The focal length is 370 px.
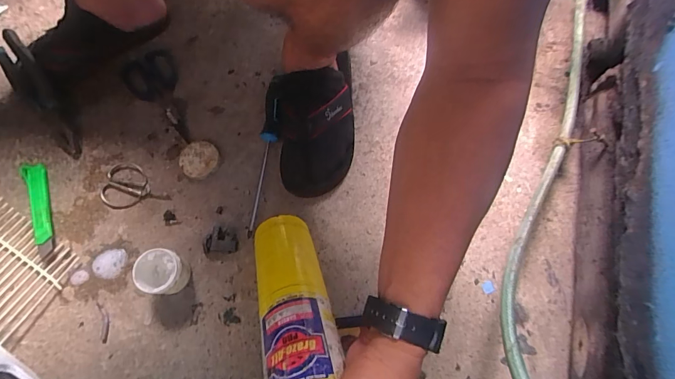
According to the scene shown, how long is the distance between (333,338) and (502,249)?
0.964 feet

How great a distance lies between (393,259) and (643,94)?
0.32 m

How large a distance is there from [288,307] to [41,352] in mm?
370

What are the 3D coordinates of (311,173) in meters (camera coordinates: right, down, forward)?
(-0.036, -0.022, 0.502)

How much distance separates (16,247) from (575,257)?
75.5 cm

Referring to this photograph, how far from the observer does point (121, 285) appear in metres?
0.50

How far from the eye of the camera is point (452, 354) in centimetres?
46.4

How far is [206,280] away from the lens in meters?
0.50

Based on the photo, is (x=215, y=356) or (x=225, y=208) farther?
(x=225, y=208)

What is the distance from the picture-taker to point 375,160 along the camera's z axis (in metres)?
0.56

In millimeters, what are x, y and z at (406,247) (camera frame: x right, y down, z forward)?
(55, 46, 292)

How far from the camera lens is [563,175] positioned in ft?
1.77

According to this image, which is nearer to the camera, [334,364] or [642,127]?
[334,364]

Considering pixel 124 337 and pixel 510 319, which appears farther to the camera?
pixel 124 337

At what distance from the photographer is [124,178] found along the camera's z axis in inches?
21.38

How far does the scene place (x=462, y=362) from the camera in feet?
1.51

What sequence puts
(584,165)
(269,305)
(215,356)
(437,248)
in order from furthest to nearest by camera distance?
(584,165) > (215,356) > (269,305) > (437,248)

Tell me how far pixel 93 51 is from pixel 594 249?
0.78 metres

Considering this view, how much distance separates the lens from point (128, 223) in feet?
1.71

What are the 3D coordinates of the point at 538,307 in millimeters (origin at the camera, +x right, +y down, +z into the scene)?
(262, 155, 479)

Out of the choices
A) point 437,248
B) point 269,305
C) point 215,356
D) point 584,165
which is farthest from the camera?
point 584,165

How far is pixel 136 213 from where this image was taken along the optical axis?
1.731 feet

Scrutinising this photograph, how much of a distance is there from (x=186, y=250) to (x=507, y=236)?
44.7cm
